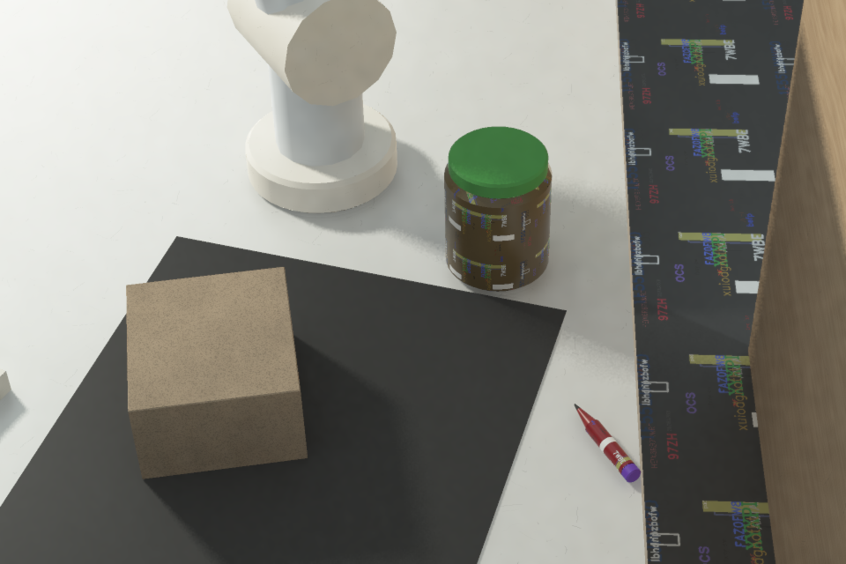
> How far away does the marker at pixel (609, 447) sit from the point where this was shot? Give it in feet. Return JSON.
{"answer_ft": 4.0}
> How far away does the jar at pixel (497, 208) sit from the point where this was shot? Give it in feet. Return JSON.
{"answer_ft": 4.2}
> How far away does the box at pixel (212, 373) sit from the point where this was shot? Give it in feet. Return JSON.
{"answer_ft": 3.9}
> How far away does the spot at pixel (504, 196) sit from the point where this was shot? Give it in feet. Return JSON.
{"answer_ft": 4.2}
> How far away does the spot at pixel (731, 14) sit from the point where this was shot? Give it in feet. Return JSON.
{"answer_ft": 9.8}
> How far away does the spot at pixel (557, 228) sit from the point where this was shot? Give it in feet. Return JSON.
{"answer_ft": 4.7}
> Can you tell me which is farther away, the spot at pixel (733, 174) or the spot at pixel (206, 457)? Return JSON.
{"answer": "spot at pixel (733, 174)"}
